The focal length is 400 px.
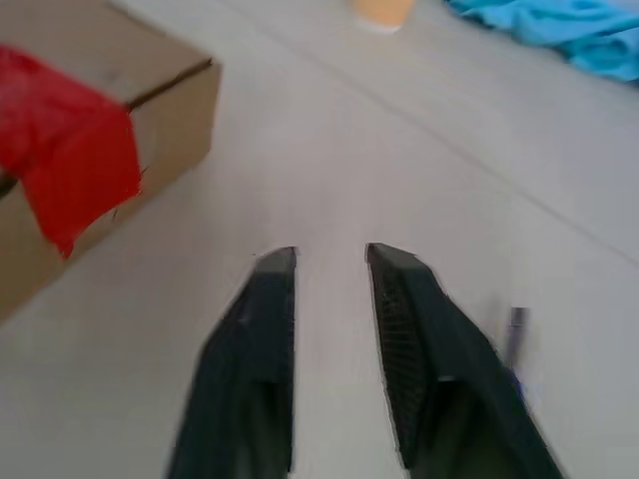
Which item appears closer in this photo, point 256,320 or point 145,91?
point 256,320

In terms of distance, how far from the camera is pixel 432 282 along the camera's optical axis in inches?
2.85

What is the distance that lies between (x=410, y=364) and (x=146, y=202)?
0.516ft

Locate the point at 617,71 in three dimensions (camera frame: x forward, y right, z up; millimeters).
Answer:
(468, 369, 193)

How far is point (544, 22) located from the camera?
0.455 metres

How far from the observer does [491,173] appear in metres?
0.290

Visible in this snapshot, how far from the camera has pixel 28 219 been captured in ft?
0.409

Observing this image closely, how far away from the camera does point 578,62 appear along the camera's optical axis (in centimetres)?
46.9

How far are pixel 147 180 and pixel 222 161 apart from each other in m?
0.053

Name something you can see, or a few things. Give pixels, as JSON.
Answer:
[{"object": "blue cutter", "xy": [515, 334]}]

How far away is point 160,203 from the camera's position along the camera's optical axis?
194mm

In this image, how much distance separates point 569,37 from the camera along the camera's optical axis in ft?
1.497

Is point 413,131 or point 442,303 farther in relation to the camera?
point 413,131

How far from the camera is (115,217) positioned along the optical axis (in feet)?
0.559

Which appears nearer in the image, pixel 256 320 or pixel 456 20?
pixel 256 320

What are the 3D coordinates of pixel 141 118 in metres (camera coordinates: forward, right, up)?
(0.149, -0.064, 0.043)

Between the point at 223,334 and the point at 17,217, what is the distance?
96 mm

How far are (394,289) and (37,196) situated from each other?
11.3 cm
